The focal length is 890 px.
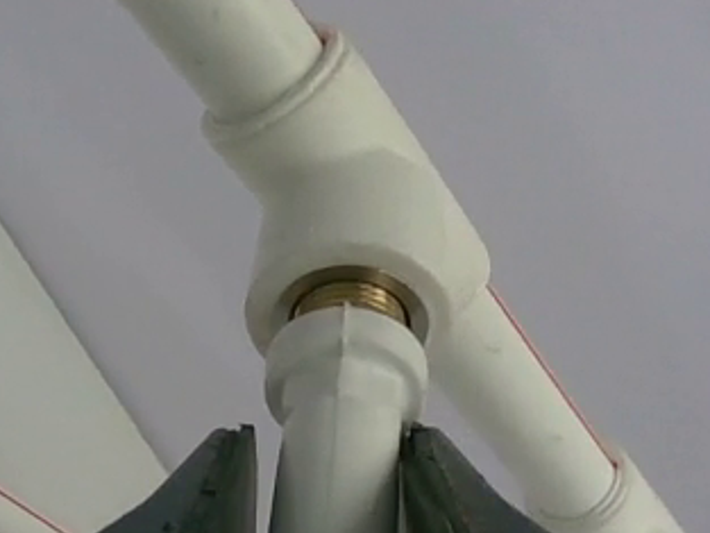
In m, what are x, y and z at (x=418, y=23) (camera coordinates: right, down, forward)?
(0.041, -0.157, 0.594)

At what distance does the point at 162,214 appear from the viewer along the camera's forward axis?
67.0 cm

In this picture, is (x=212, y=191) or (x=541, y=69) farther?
(x=212, y=191)

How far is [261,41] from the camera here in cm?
16.4

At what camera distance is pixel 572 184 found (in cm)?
60.1

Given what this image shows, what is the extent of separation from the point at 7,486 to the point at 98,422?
0.112 m

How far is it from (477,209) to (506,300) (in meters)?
0.069

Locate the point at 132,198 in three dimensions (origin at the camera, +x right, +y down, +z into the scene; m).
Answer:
(-0.168, -0.050, 0.670)

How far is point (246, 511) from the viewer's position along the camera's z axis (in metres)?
0.117

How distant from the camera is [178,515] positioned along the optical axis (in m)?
0.099

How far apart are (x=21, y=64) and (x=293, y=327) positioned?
1.917 ft

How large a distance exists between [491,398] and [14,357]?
48.1cm

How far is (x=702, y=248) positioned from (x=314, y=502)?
53.2cm

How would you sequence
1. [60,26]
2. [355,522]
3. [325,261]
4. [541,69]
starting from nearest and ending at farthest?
[355,522]
[325,261]
[541,69]
[60,26]

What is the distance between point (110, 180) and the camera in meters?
0.670

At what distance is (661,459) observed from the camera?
2.107 ft

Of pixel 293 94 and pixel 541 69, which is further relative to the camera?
pixel 541 69

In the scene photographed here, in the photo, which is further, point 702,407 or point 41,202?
point 41,202

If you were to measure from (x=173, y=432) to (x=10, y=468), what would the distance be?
186 millimetres

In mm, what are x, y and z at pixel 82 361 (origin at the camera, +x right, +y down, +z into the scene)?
(-207, 73, 663)

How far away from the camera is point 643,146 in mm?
585

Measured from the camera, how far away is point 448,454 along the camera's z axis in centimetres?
12.5

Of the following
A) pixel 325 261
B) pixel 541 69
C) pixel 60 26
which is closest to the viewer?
pixel 325 261
